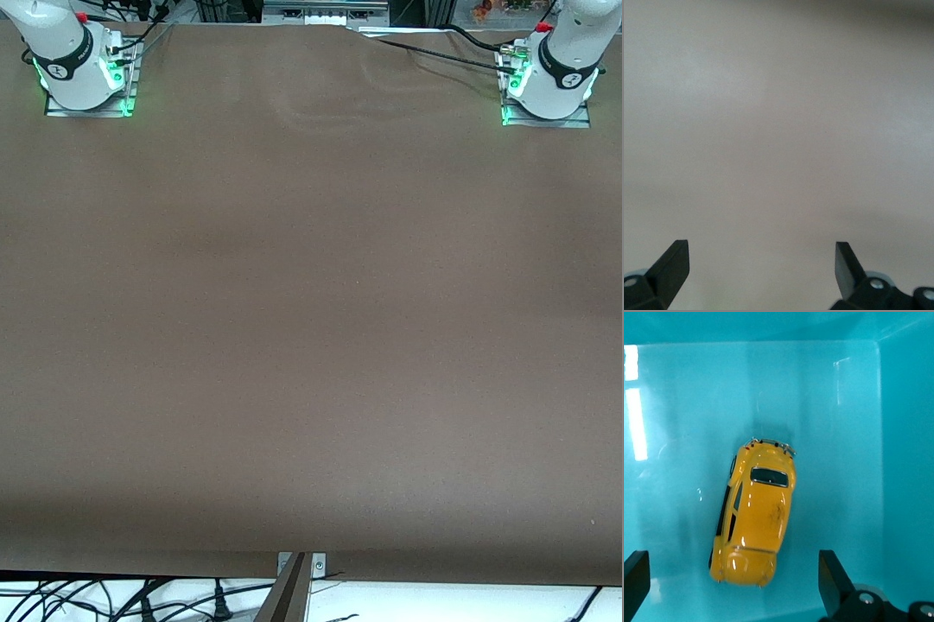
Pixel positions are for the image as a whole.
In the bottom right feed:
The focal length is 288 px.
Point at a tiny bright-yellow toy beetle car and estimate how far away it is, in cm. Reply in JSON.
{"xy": [754, 515], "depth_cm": 17.3}
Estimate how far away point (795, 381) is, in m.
0.210
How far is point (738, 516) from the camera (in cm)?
17.4
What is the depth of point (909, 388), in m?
0.199
